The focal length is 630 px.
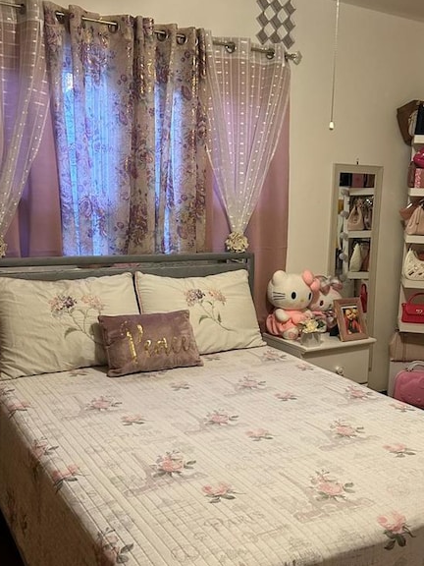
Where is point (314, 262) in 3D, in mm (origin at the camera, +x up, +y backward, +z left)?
(125, -3888, -643)

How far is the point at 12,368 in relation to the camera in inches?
104

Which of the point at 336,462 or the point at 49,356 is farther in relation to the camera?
the point at 49,356

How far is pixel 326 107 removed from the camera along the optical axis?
377cm

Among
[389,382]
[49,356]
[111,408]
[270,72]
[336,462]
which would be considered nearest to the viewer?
[336,462]

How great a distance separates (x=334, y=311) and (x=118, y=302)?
4.41 ft

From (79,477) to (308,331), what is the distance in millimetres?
1883

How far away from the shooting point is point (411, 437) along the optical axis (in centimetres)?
200

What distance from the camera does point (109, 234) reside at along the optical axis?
312cm

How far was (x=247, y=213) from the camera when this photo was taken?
11.3 feet

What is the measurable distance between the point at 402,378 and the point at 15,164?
101 inches

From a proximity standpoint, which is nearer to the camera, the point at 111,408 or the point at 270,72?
the point at 111,408

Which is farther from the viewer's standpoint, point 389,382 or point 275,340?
point 389,382

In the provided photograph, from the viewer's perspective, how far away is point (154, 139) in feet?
10.3

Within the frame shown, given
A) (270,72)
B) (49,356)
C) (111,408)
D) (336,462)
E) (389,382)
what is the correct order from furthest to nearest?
(389,382) → (270,72) → (49,356) → (111,408) → (336,462)

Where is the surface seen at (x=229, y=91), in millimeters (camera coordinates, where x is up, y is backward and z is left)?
(1004, -3334, -93)

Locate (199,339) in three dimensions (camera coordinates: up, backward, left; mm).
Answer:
(-274, -3025, 58)

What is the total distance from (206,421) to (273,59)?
7.10 ft

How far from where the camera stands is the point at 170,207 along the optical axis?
10.7ft

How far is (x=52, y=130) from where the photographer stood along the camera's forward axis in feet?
9.58

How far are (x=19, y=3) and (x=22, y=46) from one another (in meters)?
0.18

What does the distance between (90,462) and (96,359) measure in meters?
1.01

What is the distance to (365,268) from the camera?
4.08 m
